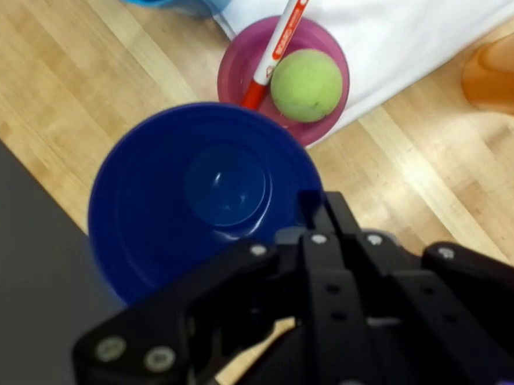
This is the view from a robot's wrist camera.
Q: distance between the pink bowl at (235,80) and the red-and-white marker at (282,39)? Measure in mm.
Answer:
60 mm
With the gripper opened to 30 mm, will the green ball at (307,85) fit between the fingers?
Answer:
No
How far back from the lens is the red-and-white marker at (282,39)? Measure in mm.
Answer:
374 mm
